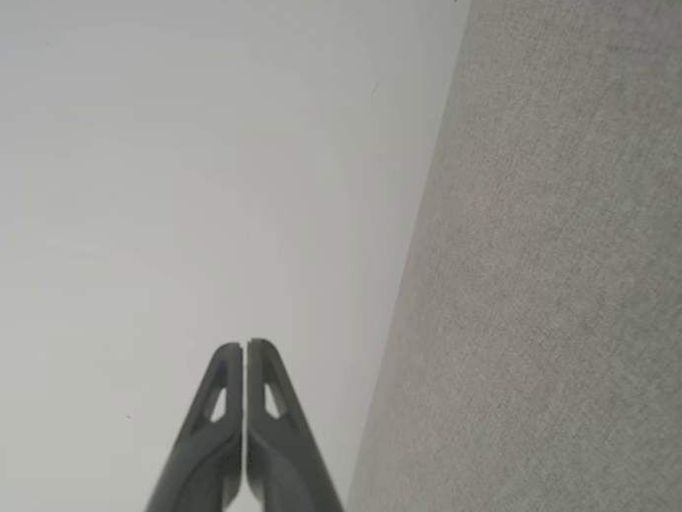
Between the spot at pixel (420, 332) and the spot at pixel (508, 218), which is further from where the shot was taken?
the spot at pixel (420, 332)
How far off is the spot at pixel (104, 283) from the spot at pixel (420, 332)? Use cm.
roughly 35.0cm
Pick the nearer of the spot at pixel (104, 283) and the spot at pixel (417, 470).
the spot at pixel (417, 470)
Depth ordering question: the spot at pixel (386, 136) in front of the spot at pixel (457, 307) relative to the camera?
nope
Tell me how far into the scene the spot at pixel (9, 40) sits, measured from the camera. Use cm.
roughly 41.4cm
How far would I have to move to get from the spot at pixel (417, 470) to the spot at pixel (508, 218) in a straight line? Use cm.
roughly 21.3cm
